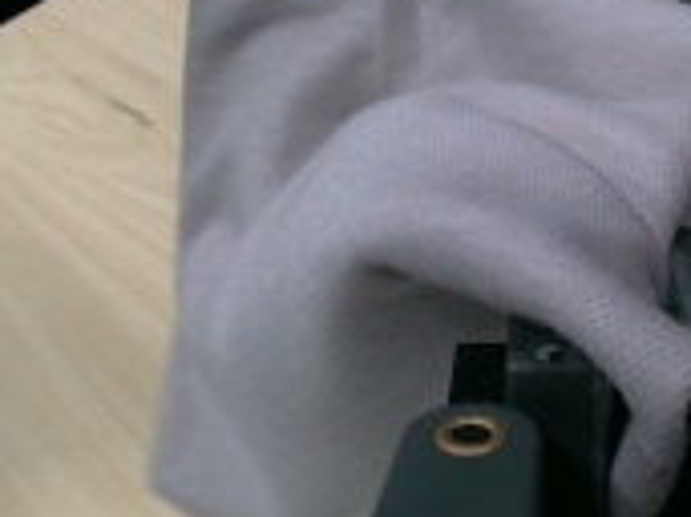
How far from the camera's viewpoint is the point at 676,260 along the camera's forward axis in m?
0.097

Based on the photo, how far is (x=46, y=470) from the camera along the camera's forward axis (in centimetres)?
37.7

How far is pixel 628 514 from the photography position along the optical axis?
0.080 metres

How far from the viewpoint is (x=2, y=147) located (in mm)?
548

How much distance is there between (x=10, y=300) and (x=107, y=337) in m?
0.065

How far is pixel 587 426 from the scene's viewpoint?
2.98 inches

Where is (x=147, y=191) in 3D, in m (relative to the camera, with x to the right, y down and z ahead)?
(-0.098, -0.035, 0.480)

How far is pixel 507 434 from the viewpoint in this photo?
0.071 meters

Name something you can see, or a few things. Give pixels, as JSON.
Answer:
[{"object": "soft grey knitted cloth", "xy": [527, 127]}]

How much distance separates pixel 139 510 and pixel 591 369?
0.300 metres

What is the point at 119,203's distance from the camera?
18.90 inches

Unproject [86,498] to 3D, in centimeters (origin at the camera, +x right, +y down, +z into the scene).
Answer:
(-9.4, 9.0, 36.1)

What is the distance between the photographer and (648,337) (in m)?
0.079

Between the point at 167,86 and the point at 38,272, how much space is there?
0.141 meters
